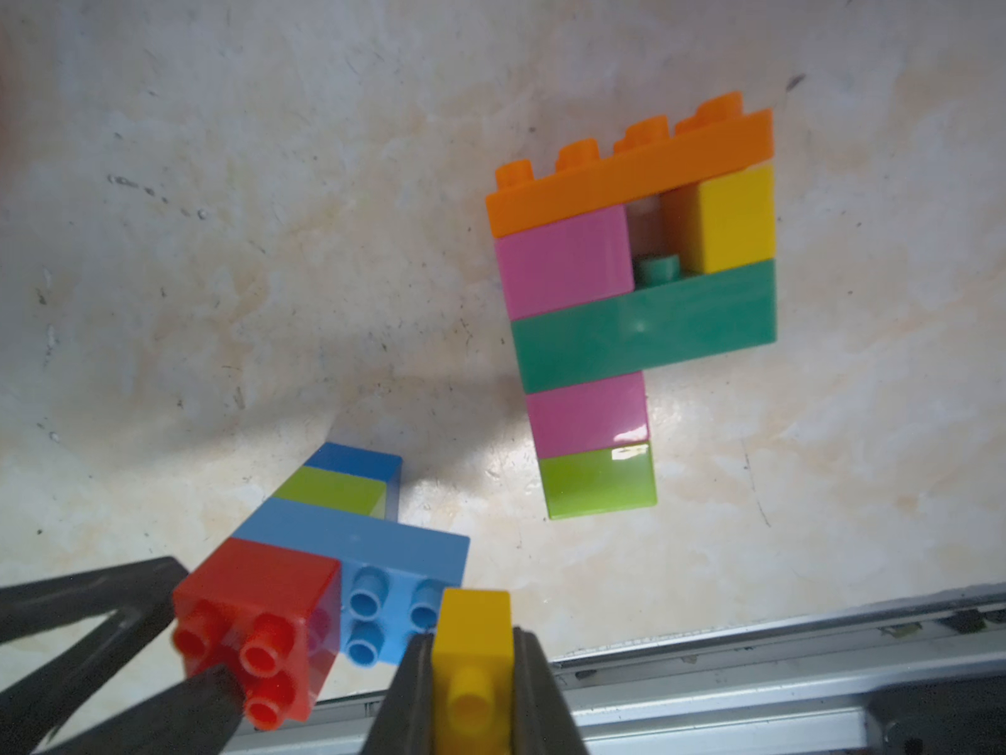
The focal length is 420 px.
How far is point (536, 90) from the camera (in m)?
0.12
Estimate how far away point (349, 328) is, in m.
0.15
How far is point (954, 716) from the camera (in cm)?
15.5
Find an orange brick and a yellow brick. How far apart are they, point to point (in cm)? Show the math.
Orange brick: at (717, 143), depth ≈ 9.0 cm
Yellow brick: at (474, 635), depth ≈ 8.2 cm
Difference in the image plane ≈ 10.7 cm
Depth difference = 9.0 − 8.2 = 0.8 cm
Straight-line distance = √(difference in the image plane² + depth difference²) = √(10.7² + 0.8²) = 10.7 cm
